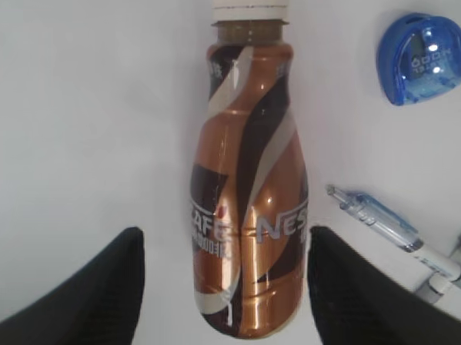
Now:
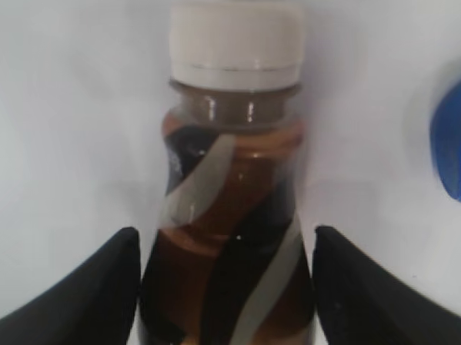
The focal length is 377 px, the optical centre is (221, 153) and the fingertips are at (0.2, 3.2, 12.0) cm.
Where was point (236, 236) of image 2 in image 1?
[256, 111]
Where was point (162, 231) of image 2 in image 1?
[208, 121]
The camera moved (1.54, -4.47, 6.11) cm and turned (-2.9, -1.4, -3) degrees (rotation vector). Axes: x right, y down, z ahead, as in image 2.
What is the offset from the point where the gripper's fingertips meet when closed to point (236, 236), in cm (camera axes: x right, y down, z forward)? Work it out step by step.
Match in image 1: (256, 111)
Lens distortion: small
Corrected for the turn = (256, 111) rotated by (2.9, 1.4, 3) degrees = (268, 94)
Shift in y = 94 - 236 = -142 px
Pixels from centre = 94 - 153 = -59 px
Depth = (focal length × move down - pixels from centre × move ahead) / shift = (377 × (-4.47) - (-59) × 6.11) / (-142) = (-1685.19 - (-360.49)) / (-142) = -1324.7 / (-142) = 9.3 cm
Right of the camera = (x - centre x) × depth / focal length = (236 - 221) × 9.3 / 377 = 0.4 cm
Down from the camera = (y - centre y) × depth / focal length = (236 - 153) × 9.3 / 377 = 2.0 cm
From the fingertips = (right, down, depth) - fingertips = (0.4, 2.0, 9.3) - (0.2, 3.2, 12.0) = (0.2, -1.2, -2.7) cm
Is that point where the fingertips would close? no
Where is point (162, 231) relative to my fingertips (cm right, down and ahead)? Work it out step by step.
Match in image 1: (208, 121)
Lens distortion: small
Corrected for the turn = (208, 121) rotated by (2.9, 1.4, 3) degrees = (219, 101)
Shift in y = 101 - 231 = -130 px
Pixels from centre = 101 - 153 = -52 px
Depth = (focal length × move down - pixels from centre × move ahead) / shift = (377 × (-4.47) - (-52) × 6.11) / (-130) = (-1685.19 - (-317.72)) / (-130) = -1367.47 / (-130) = 10.5 cm
Right of the camera = (x - centre x) × depth / focal length = (162 - 221) × 10.5 / 377 = -1.6 cm
Down from the camera = (y - centre y) × depth / focal length = (231 - 153) × 10.5 / 377 = 2.2 cm
From the fingertips = (right, down, depth) - fingertips = (-1.6, 2.2, 10.5) - (0.2, 3.2, 12.0) = (-1.8, -1.0, -1.5) cm
Is that point where the fingertips would close? maybe
